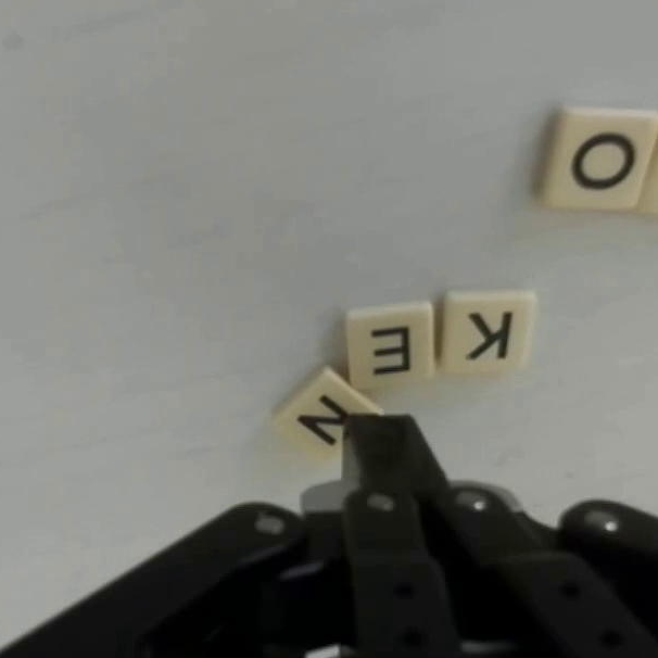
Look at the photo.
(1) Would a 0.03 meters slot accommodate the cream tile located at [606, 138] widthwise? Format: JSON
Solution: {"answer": true}
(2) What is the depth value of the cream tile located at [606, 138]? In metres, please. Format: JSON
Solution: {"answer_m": 0.150}
